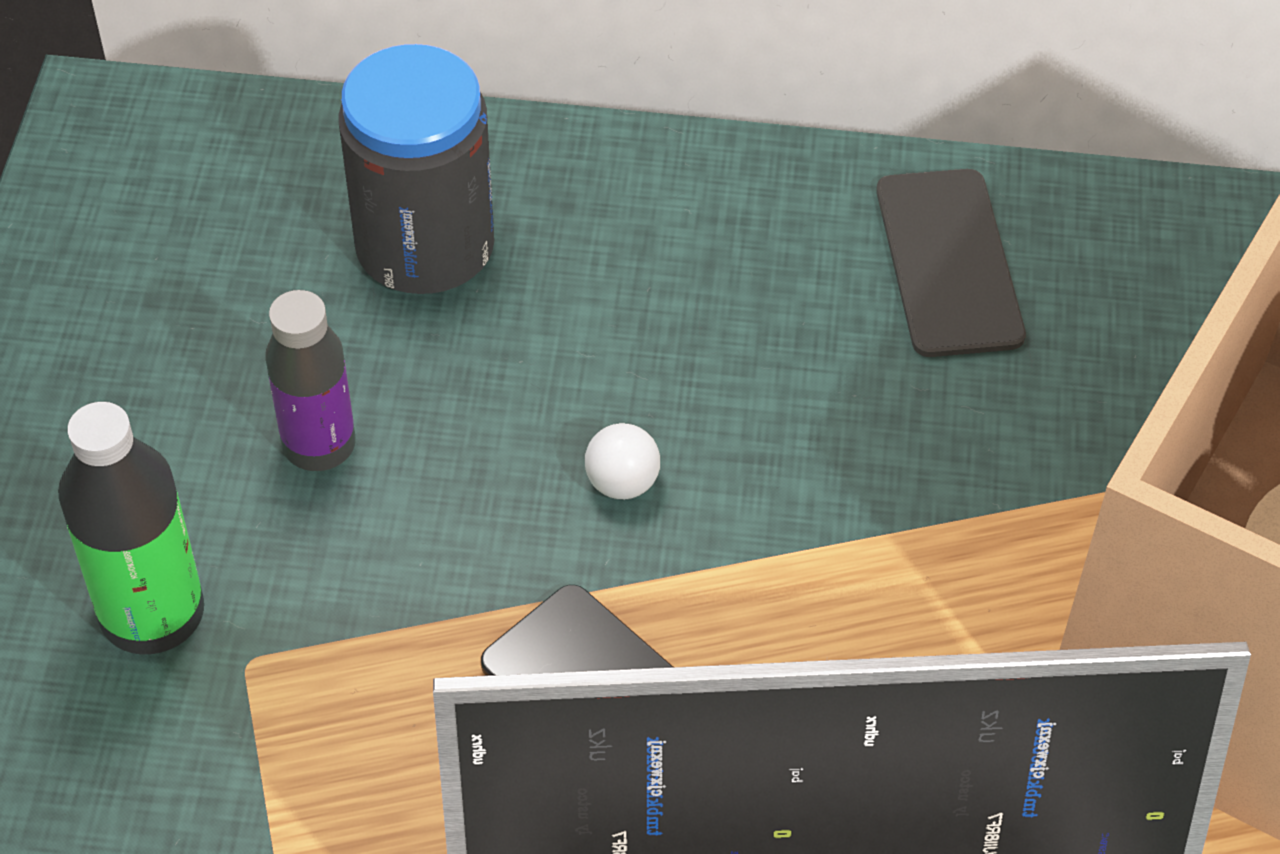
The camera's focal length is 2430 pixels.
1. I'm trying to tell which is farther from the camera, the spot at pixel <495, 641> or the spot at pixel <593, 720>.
The spot at pixel <495, 641>.
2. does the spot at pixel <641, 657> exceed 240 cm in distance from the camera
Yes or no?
No.
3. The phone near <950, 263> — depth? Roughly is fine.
Approx. 148 cm.
